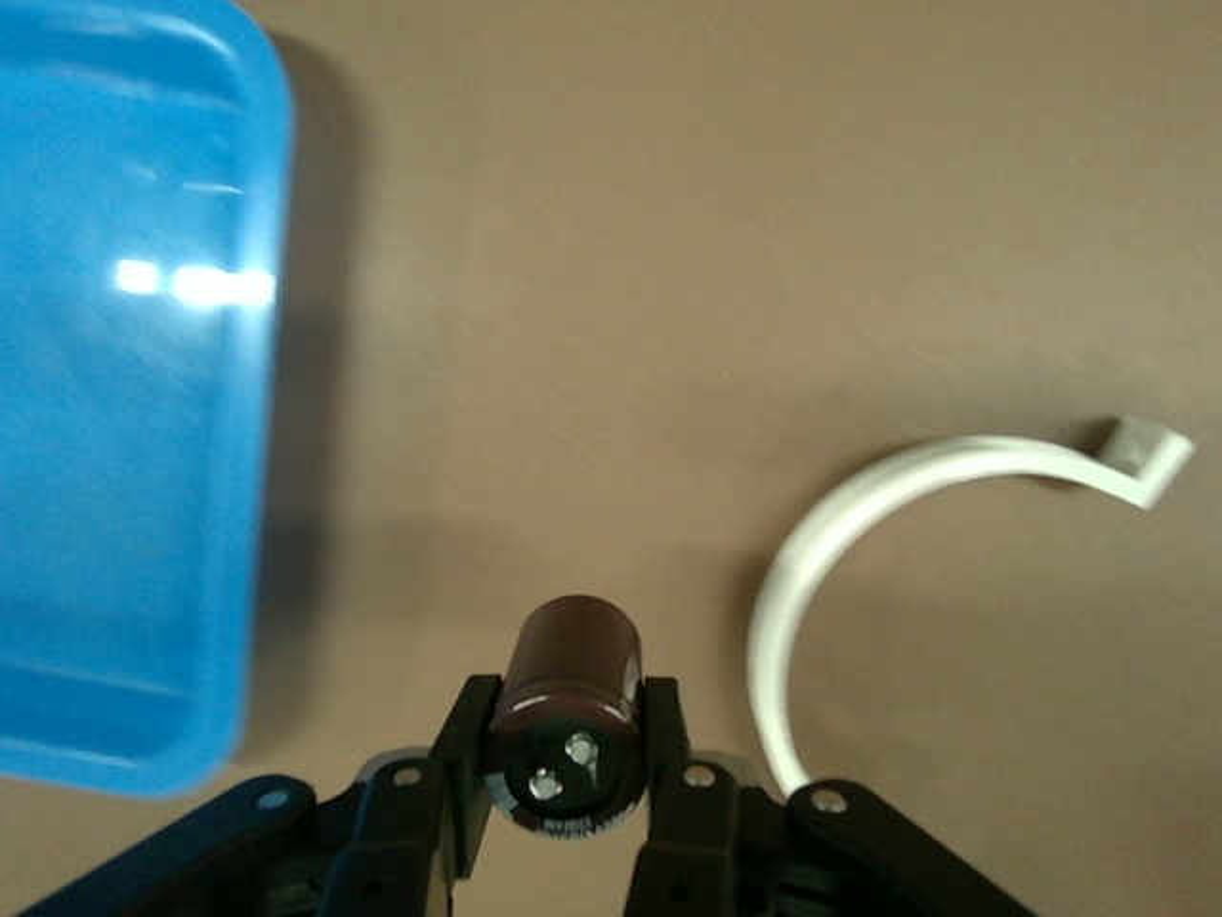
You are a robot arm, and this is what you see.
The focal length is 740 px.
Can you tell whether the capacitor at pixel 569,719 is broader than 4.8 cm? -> No
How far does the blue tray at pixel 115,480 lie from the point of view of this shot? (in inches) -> 10.5 in
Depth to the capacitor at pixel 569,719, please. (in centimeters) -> 12.8 cm
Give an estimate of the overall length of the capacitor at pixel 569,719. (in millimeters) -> 48 mm
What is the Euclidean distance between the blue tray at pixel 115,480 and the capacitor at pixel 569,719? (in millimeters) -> 225 mm
